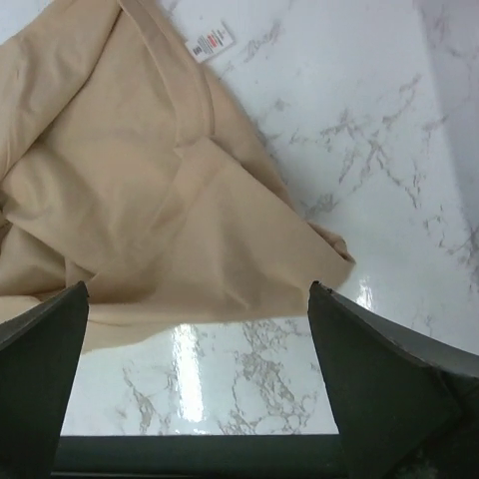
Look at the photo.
In the camera image, which side of the white tag is the hand on: right or left? Return JSON.
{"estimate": "left"}
one word, left or right: which side of the beige shirt @ (85, 155) is the white tag on in the picture? Return JSON.
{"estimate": "right"}
Is a 300 mm forward movement of the gripper going to overshoot the beige shirt @ (85, 155) with the fingertips? Return JSON.
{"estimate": true}
For moving the white tag to the beige shirt @ (85, 155), state the direction in the image: up or down. Return JSON.
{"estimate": "down"}
